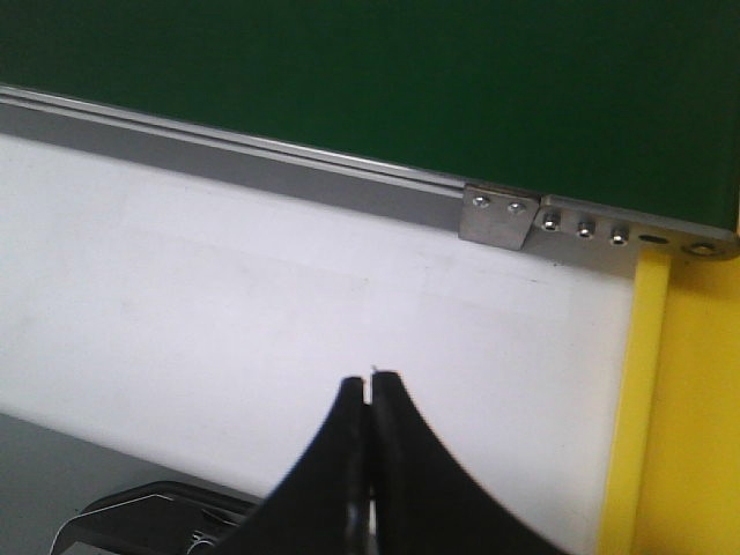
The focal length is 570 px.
In three-dimensional space, how far apart are point [563, 58] and point [549, 102]? Roughly is fine.

about 2cm

Range to point [563, 58]? Roughly is fine.

about 26cm

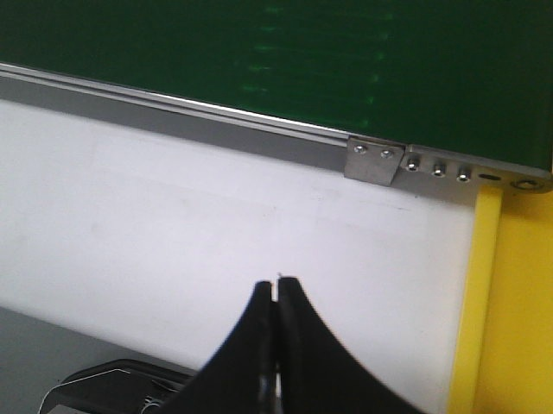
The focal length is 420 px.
In three-dimensional space, how far apart are point [211, 151] and point [344, 295]? Roughly is fine.

about 15cm

Range to point [261, 188]? Roughly is fine.

about 32cm

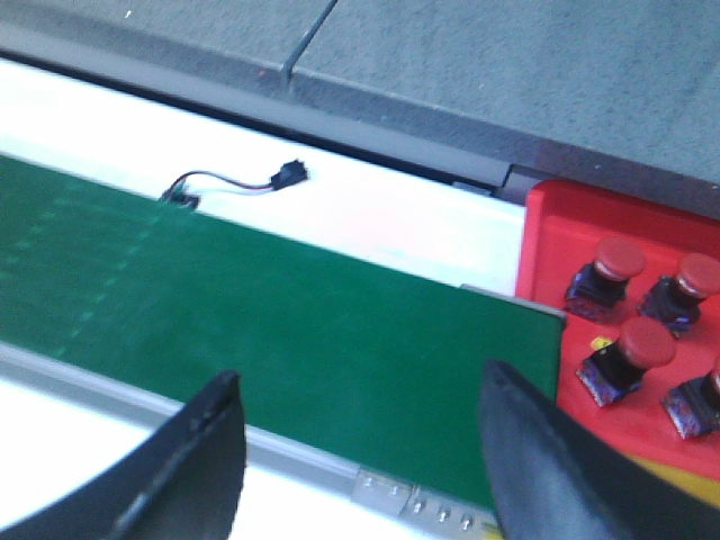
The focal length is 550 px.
In three-dimensional space, how far apart are point [277, 375] and point [309, 297]? Roughly is fine.

about 6cm

Range to point [492, 433]? Roughly is fine.

about 10cm

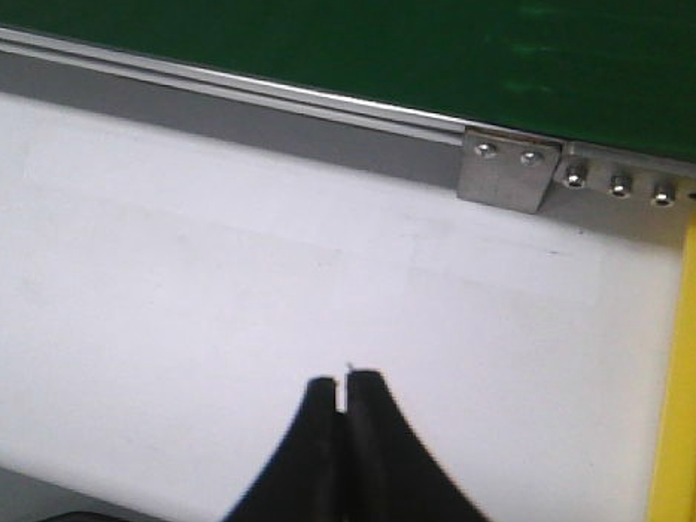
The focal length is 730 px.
In three-dimensional space, how far apart are point [546, 61] and point [675, 489]? Roughly is fine.

about 15cm

Range to point [546, 61]? Roughly is fine.

about 25cm

